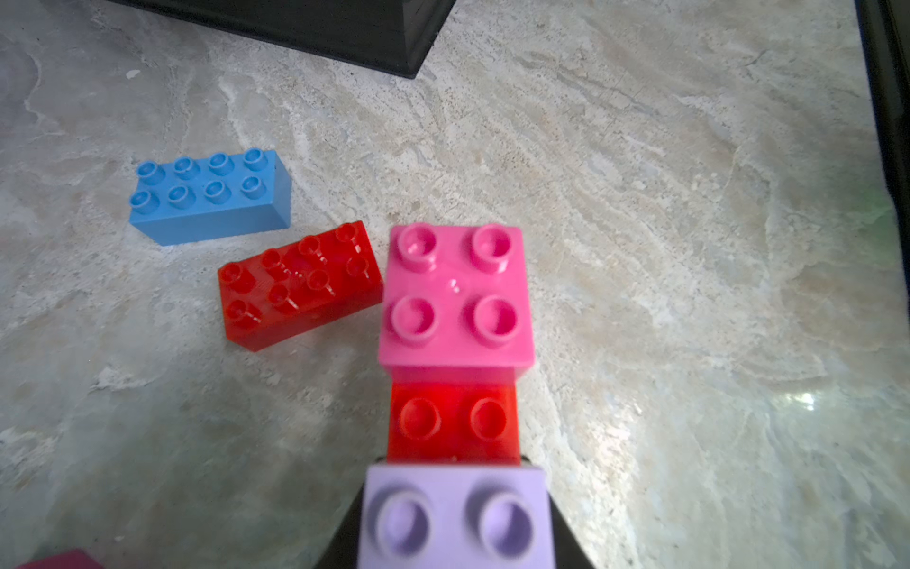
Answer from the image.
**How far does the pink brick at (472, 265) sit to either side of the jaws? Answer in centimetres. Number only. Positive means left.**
-0.5

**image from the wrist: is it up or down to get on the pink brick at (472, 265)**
up

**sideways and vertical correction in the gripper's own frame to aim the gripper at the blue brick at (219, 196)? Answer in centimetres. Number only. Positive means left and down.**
(+10.3, -5.8)

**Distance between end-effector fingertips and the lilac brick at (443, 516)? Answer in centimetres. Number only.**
4.6

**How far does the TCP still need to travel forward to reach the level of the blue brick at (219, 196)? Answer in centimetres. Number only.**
8.3

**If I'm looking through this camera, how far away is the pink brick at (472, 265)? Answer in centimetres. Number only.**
7.0

